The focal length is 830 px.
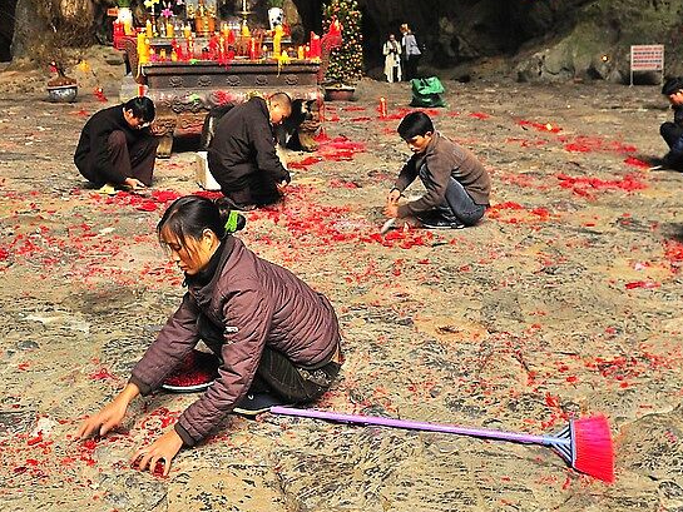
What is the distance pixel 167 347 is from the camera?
3951 millimetres

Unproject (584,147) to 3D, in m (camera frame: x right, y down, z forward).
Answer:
(3.44, -1.54, 11.75)

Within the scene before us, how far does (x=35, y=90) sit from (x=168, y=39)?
770 centimetres

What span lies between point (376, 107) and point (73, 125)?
5908 mm

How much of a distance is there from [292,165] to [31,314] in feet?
17.3

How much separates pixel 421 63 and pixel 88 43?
463 inches

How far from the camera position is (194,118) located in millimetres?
11035

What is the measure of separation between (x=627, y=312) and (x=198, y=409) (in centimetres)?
323

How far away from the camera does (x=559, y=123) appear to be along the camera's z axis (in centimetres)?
1412

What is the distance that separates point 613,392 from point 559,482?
100 centimetres

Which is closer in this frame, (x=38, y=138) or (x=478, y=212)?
(x=478, y=212)

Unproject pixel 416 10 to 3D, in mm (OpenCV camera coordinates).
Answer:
(2683, -8772, 29490)

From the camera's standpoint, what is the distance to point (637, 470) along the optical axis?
12.6 feet

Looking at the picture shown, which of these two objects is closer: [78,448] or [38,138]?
[78,448]

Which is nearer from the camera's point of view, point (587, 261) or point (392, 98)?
point (587, 261)

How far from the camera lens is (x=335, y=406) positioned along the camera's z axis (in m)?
4.38

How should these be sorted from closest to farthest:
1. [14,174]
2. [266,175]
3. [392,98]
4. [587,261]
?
[587,261], [266,175], [14,174], [392,98]

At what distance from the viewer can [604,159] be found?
1083 centimetres

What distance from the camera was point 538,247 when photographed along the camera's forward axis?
23.2 feet

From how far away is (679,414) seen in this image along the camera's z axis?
431cm

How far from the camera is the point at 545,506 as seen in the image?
3566 millimetres

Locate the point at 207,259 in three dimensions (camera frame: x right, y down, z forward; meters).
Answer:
(-0.60, 0.02, 3.75)

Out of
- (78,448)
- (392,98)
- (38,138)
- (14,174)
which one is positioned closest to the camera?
(78,448)
